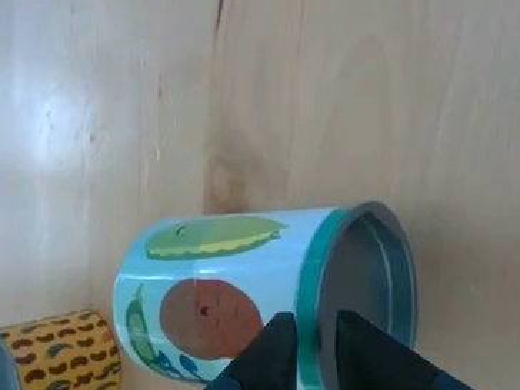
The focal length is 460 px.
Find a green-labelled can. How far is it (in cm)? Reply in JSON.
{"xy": [235, 312], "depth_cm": 12.3}
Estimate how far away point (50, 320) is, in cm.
26.5
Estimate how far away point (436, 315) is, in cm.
15.9
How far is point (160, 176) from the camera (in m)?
0.251
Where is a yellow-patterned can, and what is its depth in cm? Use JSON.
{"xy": [50, 369], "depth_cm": 24.1}
